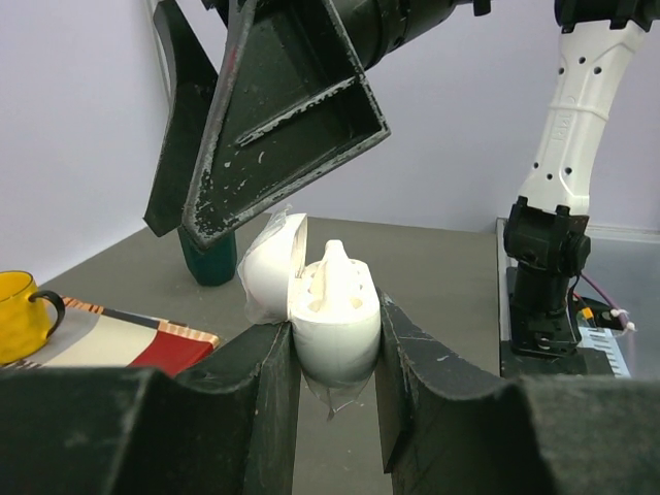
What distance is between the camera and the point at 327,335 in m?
0.098

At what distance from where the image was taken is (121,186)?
82.2 centimetres

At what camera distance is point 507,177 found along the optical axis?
768 mm

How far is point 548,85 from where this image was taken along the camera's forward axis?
684mm

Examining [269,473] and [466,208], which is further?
[466,208]

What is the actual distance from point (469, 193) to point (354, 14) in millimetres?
672

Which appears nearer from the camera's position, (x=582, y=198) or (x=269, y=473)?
(x=269, y=473)

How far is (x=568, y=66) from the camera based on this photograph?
0.414 meters

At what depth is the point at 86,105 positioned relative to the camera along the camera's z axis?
728 mm

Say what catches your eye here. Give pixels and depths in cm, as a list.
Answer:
- white earbud (336, 260): 11.5 cm
- open white charging case (332, 309): 10.1 cm

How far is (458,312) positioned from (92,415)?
55.1 cm

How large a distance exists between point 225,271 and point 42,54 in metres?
0.466

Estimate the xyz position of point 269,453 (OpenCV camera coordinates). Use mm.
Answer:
(-13, 39, 77)

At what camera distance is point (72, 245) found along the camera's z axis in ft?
2.401

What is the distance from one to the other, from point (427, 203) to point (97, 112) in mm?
666

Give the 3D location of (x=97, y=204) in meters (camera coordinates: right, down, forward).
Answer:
(-0.460, -0.084, 0.773)

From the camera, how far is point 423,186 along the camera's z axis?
0.824 m

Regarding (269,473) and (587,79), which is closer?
(269,473)
